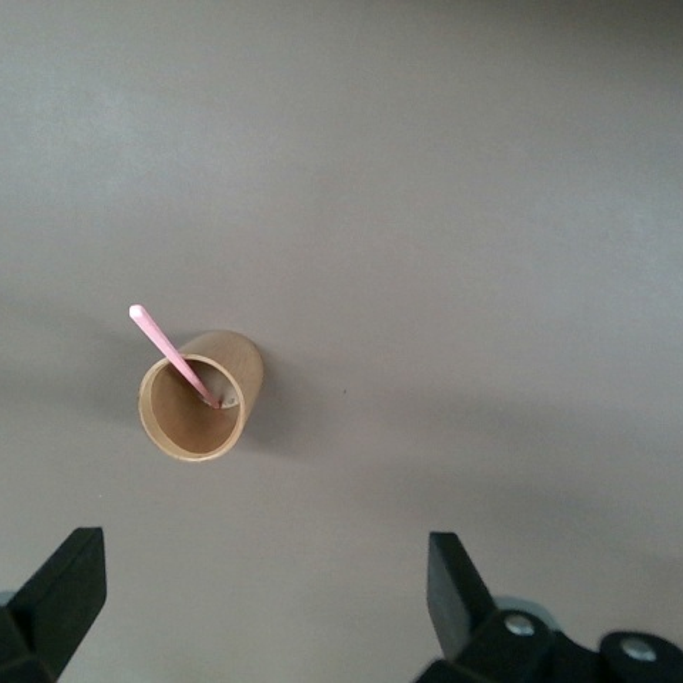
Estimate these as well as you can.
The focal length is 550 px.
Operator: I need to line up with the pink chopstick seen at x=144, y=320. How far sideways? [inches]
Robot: About 3 in left, I think.
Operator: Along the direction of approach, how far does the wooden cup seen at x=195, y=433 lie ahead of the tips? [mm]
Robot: 289 mm forward.
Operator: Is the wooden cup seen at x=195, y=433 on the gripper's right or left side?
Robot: The answer is left.
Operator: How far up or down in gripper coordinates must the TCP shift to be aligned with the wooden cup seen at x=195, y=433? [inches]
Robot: Move the gripper 2 in down.
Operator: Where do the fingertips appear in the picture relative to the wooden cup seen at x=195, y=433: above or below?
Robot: In the picture, the fingertips are below the wooden cup seen at x=195, y=433.
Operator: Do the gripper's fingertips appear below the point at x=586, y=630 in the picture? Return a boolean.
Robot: False.
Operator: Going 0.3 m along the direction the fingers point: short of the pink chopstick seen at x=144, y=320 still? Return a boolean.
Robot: false
